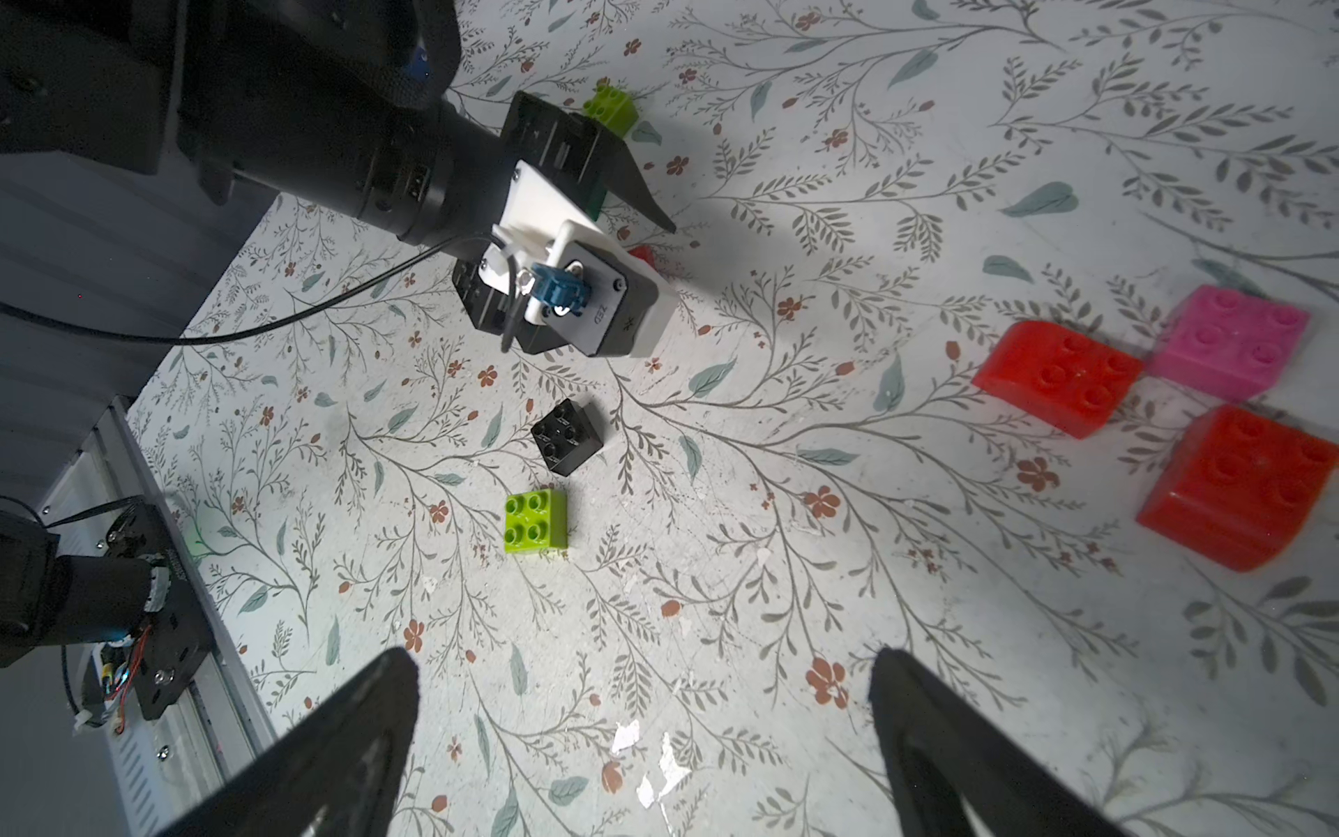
- front-most of the red lego brick @ (1062, 376), the lime green brick @ (537, 510): The red lego brick
- the lime green brick @ (537, 510)_width: 4 centimetres
